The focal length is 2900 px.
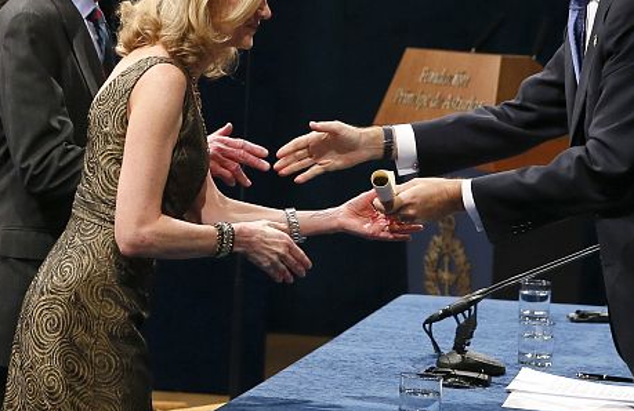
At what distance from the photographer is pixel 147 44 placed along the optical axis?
5.91 metres

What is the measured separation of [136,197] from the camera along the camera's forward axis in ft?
18.3

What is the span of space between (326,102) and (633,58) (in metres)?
11.0

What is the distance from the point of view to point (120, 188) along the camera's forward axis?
5627 mm

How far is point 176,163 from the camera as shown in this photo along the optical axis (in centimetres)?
579

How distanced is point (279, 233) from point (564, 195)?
1.92 ft

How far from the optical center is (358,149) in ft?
23.9

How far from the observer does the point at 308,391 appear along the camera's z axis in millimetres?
5933

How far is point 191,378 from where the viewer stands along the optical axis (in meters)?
13.3

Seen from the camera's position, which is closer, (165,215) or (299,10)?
(165,215)

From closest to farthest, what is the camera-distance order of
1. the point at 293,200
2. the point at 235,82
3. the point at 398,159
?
1. the point at 398,159
2. the point at 235,82
3. the point at 293,200

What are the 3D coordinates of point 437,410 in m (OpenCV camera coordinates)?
(0.22, 0.38, 5.36)

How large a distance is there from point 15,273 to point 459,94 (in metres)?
6.14

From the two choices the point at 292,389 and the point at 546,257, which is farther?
the point at 546,257

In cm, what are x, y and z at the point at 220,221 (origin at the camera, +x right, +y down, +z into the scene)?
(-23, 4, 675)

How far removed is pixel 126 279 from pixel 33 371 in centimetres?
26

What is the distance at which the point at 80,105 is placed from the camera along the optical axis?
727 centimetres

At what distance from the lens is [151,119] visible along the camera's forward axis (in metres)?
5.60

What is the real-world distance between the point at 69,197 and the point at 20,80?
1.04ft

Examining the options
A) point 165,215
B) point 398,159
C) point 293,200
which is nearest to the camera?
point 165,215

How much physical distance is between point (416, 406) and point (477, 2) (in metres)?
10.9

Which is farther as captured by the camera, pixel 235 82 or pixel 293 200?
pixel 293 200

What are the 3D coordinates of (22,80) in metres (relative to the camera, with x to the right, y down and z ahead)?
(-0.71, -0.30, 7.01)
